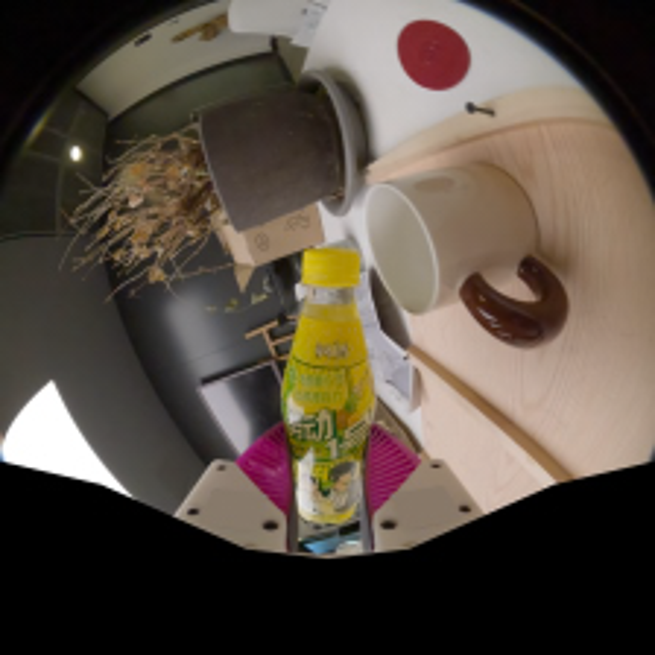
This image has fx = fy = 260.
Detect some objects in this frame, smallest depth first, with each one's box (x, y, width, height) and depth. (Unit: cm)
1. white mug: [366, 164, 201, 184]; 10.4 cm
2. dark plant pot: [199, 88, 146, 143]; 25.2 cm
3. cardboard box: [222, 205, 103, 64]; 67.1 cm

